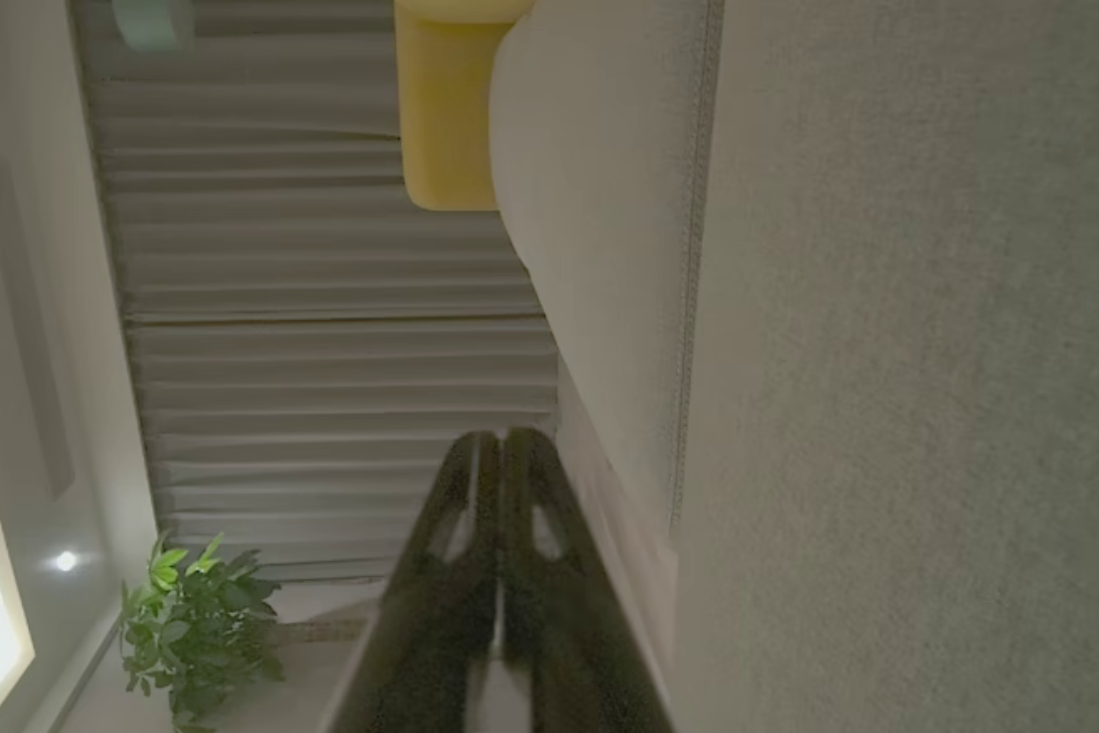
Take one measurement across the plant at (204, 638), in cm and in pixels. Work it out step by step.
Physical size ≈ 63.5 cm
Endpoints: (119, 643), (273, 634)
Apparent size = sqrt((273 - 119)^2 + (643 - 634)^2) = 154 px
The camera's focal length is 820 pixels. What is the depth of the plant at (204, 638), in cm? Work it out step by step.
Distance from the camera = focal length * physical size / apparent size = 820 * 63.5 / 154 = 338.1 cm
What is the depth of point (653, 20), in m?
0.585
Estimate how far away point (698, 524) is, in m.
0.397
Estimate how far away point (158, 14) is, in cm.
304.6
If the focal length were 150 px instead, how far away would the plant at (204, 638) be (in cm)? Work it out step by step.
Distance from the camera = focal length * physical size / apparent size = 150 * 63.5 / 154 = 61.9 cm
